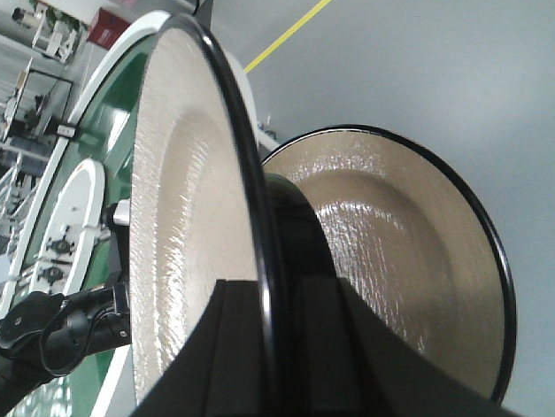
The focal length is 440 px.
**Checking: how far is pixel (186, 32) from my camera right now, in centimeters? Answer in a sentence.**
The distance from the camera to pixel (186, 32) is 13.5 centimeters.

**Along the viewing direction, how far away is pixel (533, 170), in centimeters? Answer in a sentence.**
From the lens, pixel (533, 170) is about 110.4 centimeters away.

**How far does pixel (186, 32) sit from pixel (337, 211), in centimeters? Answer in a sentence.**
Taking depth into account, pixel (337, 211) and pixel (186, 32) are 18.4 centimeters apart.

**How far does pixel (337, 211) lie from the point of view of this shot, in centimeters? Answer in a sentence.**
The depth of pixel (337, 211) is 29.6 centimeters.

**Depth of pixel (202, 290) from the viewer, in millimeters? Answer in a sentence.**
Pixel (202, 290) sits 216 millimeters from the camera.

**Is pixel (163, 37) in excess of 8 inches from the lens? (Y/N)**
N

